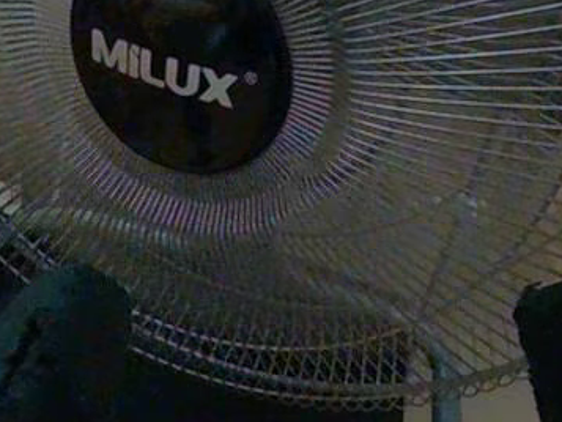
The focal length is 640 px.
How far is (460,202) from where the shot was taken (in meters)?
0.248

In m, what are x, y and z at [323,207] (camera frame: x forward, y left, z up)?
(0.253, -0.017, 0.001)

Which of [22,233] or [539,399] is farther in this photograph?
[22,233]

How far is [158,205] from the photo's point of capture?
27.1 cm

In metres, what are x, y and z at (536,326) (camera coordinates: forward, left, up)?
(0.097, -0.039, -0.018)

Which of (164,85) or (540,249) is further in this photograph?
(540,249)

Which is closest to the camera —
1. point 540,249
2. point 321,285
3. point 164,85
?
point 164,85

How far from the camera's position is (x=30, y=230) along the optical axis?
13.70 inches

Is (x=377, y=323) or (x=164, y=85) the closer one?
(x=164, y=85)

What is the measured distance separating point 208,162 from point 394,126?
65 millimetres

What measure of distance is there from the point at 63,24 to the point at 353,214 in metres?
0.129

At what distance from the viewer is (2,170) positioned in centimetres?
32.2

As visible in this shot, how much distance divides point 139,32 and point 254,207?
0.085m

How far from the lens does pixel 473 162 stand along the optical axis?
0.761ft

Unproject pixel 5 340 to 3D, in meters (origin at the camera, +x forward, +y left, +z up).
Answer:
(0.072, 0.032, -0.015)

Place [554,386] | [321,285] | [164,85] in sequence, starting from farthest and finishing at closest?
[321,285]
[164,85]
[554,386]

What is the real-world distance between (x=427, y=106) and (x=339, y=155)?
35 millimetres

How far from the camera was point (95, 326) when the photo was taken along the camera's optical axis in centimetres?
8.6

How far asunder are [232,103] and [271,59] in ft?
0.065

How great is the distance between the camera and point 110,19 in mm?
203

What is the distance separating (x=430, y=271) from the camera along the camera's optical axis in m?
0.281

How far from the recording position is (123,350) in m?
0.097

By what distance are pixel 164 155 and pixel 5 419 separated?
170 millimetres
